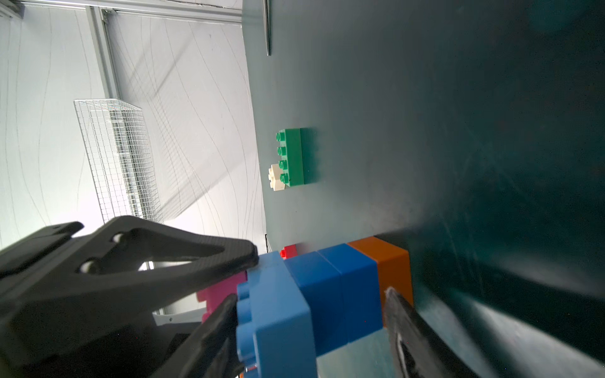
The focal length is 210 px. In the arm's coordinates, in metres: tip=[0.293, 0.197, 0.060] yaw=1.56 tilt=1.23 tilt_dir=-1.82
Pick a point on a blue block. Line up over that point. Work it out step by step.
Blue block: at (344, 287)
Going straight down, the gripper lands at: (402, 280)
Offset right in the picture ≈ 0.007 m, ignoring height (the point only appears left of the landing spot because of the viewpoint)
Offset up in the picture ≈ 0.011 m, ignoring height (the point only appears below the landing spot because of the viewpoint)
Picture right, in the arm's axes = (cos(yaw), sin(yaw)) = (cos(1.56), sin(1.56)) = (0.011, 1.000)
Picture up, in the arm's axes = (-sin(yaw), cos(yaw)) = (-1.000, 0.011)
Move = offset right · picture right + offset up · picture up = 0.007 · (0.011, 1.000) + 0.011 · (-1.000, 0.011) = (-0.011, 0.007) m
Target = tip + move = (0.293, 0.197) + (-0.011, 0.007) = (0.282, 0.204) m
Distance to move = √((-0.011)² + 0.007²) = 0.013 m
Lined up to begin with (within 0.02 m)? 0.013 < 0.02, so yes
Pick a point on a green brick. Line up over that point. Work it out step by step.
Green brick: at (293, 156)
Going straight down, the gripper lands at: (402, 280)
Offset right in the picture ≈ -0.165 m
Offset up in the picture ≈ 0.044 m
Picture right, in the arm's axes = (cos(yaw), sin(yaw)) = (cos(1.56), sin(1.56)) = (0.011, 1.000)
Picture up, in the arm's axes = (-sin(yaw), cos(yaw)) = (-1.000, 0.011)
Move = offset right · picture right + offset up · picture up = -0.165 · (0.011, 1.000) + 0.044 · (-1.000, 0.011) = (-0.046, -0.165) m
Target = tip + move = (0.293, 0.197) + (-0.046, -0.165) = (0.247, 0.032) m
Distance to move = √((-0.046)² + (-0.165)²) = 0.171 m
Lined up to begin with (within 0.02 m)? 0.171 ≥ 0.02, so no
